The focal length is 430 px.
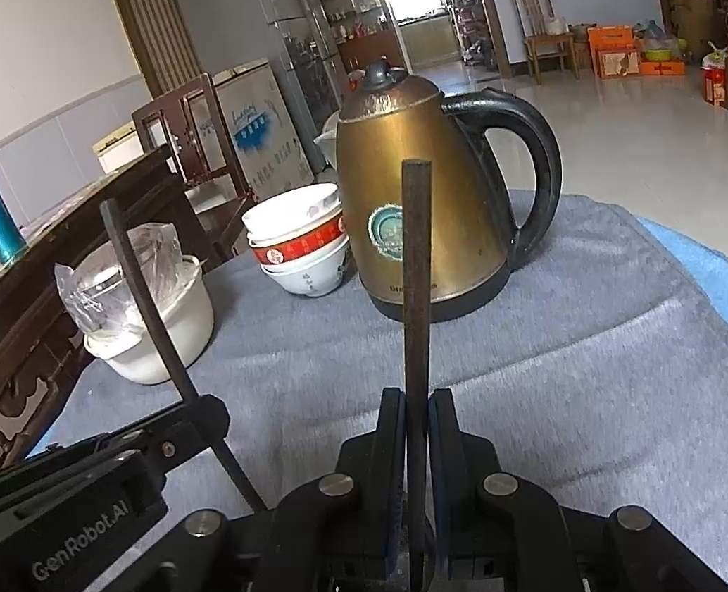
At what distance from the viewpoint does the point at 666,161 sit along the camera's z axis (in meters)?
1.653

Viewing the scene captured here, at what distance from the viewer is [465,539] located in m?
0.066

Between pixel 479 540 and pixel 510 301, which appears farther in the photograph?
pixel 510 301

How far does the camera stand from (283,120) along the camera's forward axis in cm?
236.4

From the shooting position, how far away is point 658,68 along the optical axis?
278.8 centimetres

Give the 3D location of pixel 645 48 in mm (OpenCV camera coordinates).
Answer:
(2486, -2253, 2829)

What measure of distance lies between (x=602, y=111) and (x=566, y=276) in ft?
8.855

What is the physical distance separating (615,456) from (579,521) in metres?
0.222

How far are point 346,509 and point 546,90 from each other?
381.1cm

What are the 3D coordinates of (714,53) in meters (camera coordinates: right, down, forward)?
(2.308, -1.641, 1.836)

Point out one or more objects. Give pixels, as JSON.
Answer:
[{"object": "dark wooden sideboard", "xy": [17, 297]}]

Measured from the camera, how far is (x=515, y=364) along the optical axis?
1.093ft

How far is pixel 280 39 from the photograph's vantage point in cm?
236.4

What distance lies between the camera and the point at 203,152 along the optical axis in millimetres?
1478

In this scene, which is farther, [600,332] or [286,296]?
[286,296]

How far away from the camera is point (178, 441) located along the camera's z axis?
0.133 meters

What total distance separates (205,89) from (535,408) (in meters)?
1.531

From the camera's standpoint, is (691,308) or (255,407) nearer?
(691,308)
